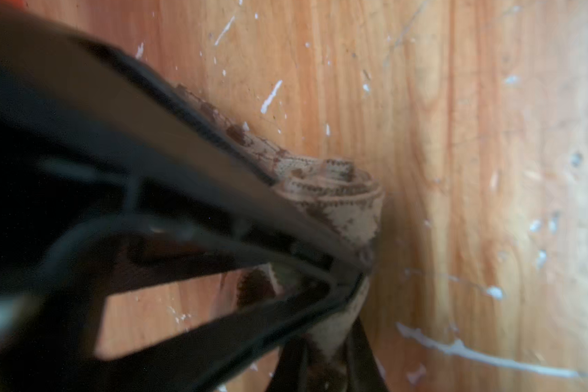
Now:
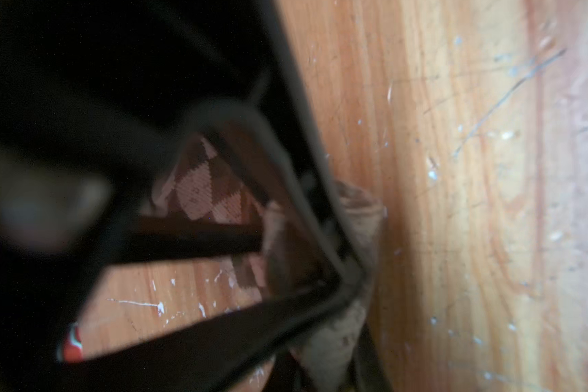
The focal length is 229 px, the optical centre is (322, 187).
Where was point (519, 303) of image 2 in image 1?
[432, 200]
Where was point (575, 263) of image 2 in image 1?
[476, 153]
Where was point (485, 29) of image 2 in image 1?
out of view
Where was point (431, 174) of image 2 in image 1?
[364, 87]
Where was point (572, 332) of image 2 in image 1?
[473, 219]
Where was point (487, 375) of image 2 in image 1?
[407, 271]
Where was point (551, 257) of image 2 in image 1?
[458, 151]
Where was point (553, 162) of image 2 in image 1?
[461, 60]
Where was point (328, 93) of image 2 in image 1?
[281, 19]
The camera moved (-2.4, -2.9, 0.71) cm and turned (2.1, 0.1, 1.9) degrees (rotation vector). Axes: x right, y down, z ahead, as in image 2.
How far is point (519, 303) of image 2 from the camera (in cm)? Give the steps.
In image 1: (432, 200)
Lens distortion: small, but non-square pixels can throw off triangulation
Estimated depth ≈ 7.3 cm
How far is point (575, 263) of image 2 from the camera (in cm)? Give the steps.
In image 1: (476, 153)
Lens distortion: small
Corrected for the turn = (476, 153) rotated by (-2.1, -0.1, -1.9) degrees = (474, 157)
Parallax in y = 157 - 263 = -106 px
Pixels from centre = 157 - 187 = -30 px
Depth = (focal length · move down - pixels from centre · move ahead) / parallax = (229 · (-2.9) - (-30) · 0.71) / (-106) = (-664.1 - (-21.3)) / (-106) = -642.8 / (-106) = 6.1 cm
